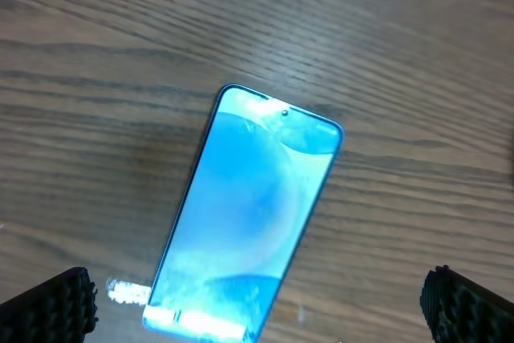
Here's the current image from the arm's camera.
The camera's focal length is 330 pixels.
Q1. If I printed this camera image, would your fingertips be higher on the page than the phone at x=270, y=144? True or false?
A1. False

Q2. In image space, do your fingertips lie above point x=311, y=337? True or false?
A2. True

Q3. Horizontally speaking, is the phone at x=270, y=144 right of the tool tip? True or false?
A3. True

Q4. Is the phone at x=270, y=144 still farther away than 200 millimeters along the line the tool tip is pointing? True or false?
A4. False

